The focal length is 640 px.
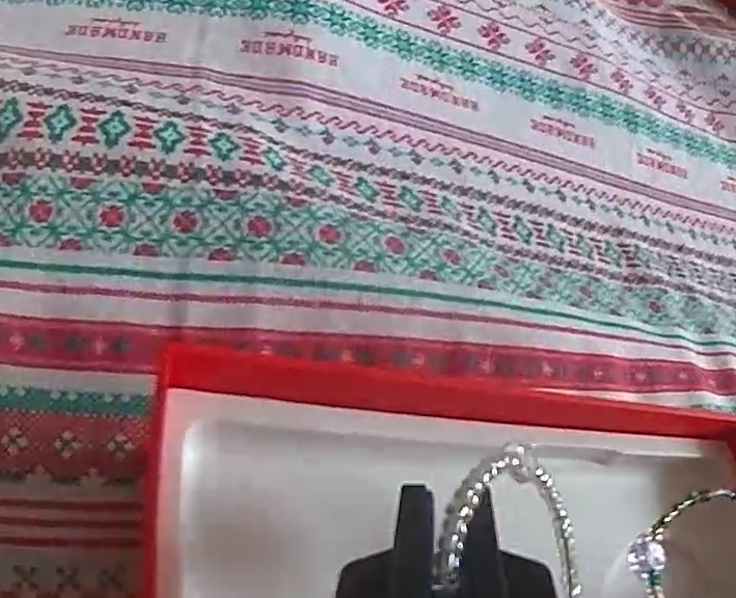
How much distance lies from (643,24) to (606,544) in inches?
14.11

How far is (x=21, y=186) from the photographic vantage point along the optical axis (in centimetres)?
16.6

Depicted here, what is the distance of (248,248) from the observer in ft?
0.609

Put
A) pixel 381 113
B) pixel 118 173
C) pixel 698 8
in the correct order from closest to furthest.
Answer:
pixel 118 173 → pixel 381 113 → pixel 698 8

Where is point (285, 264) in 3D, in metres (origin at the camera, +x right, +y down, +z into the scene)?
(-0.024, -0.010, 0.188)

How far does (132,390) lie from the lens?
0.534ft

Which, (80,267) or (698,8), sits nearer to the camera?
(80,267)

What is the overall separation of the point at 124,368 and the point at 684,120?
0.343 metres

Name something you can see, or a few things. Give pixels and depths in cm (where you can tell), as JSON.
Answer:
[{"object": "red box", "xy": [464, 399], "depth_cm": 14.4}, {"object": "clear bead bracelet", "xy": [522, 515]}, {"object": "green bead bracelet", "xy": [714, 505]}, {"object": "bedspread", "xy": [263, 110], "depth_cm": 23.0}]

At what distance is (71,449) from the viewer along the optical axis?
0.493 feet

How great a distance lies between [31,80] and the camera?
18.4 centimetres

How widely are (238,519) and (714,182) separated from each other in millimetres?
343

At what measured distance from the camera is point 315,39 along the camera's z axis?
25.0cm

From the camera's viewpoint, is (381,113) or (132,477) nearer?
(132,477)

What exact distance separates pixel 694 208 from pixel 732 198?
0.041 meters

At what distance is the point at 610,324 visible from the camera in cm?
23.7

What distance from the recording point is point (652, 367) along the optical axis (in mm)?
235

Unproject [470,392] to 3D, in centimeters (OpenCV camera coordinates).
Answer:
(2.3, 2.1, 14.2)
